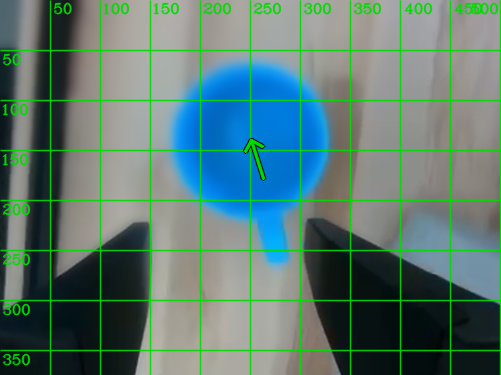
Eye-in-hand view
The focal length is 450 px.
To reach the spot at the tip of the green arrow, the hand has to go right.
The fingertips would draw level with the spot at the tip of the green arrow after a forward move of 22.6cm.
